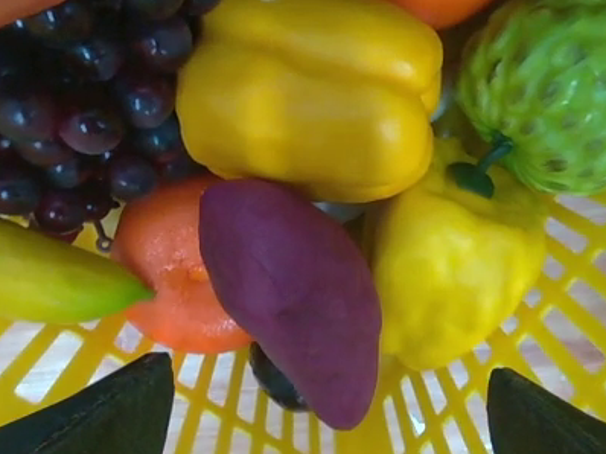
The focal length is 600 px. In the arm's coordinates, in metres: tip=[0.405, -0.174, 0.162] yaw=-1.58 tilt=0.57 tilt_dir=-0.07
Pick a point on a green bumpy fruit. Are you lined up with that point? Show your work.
Green bumpy fruit: at (576, 79)
Going straight down, the gripper lands at: (325, 322)
Gap right in the image ≈ 0.079 m
Gap up in the image ≈ 0.074 m
Image right, in the arm's axes = (cos(yaw), sin(yaw)) = (cos(-1.58), sin(-1.58)) = (-0.009, -1.000)
Image up, in the arm's axes = (-sin(yaw), cos(yaw)) = (1.000, -0.009)
Move = gap right × image right + gap up × image up = 0.079 × (-0.009, -1.000) + 0.074 × (1.000, -0.009) = (0.073, -0.080) m
New position = tip + move = (0.405, -0.174) + (0.073, -0.080) = (0.478, -0.254) m
Distance to move = √(0.073² + (-0.080)²) = 0.108 m
Lined up (within 0.02 m)? 0.108 ≥ 0.02, so no
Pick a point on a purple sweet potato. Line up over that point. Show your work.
Purple sweet potato: at (294, 294)
Going straight down, the gripper lands at: (325, 322)
Gap right in the image ≈ -0.009 m
Gap up in the image ≈ 0.010 m
Image right, in the arm's axes = (cos(yaw), sin(yaw)) = (cos(-1.58), sin(-1.58)) = (-0.009, -1.000)
Image up, in the arm's axes = (-sin(yaw), cos(yaw)) = (1.000, -0.009)
Move = gap right × image right + gap up × image up = -0.009 × (-0.009, -1.000) + 0.010 × (1.000, -0.009) = (0.010, 0.009) m
New position = tip + move = (0.405, -0.174) + (0.010, 0.009) = (0.415, -0.165) m
Distance to move = √(0.010² + 0.009²) = 0.013 m
Already lined up (within 0.02 m)? 0.013 < 0.02, so yes
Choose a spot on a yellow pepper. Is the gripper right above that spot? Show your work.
Yellow pepper: at (314, 87)
Going straight down, the gripper lands at: (325, 322)
Gap right in the image ≈ -0.004 m
Gap up in the image ≈ 0.069 m
Image right, in the arm's axes = (cos(yaw), sin(yaw)) = (cos(-1.58), sin(-1.58)) = (-0.009, -1.000)
Image up, in the arm's axes = (-sin(yaw), cos(yaw)) = (1.000, -0.009)
Move = gap right × image right + gap up × image up = -0.004 × (-0.009, -1.000) + 0.069 × (1.000, -0.009) = (0.069, 0.003) m
New position = tip + move = (0.405, -0.174) + (0.069, 0.003) = (0.474, -0.171) m
Distance to move = √(0.069² + 0.003²) = 0.069 m
Lined up (within 0.02 m)? 0.069 ≥ 0.02, so no
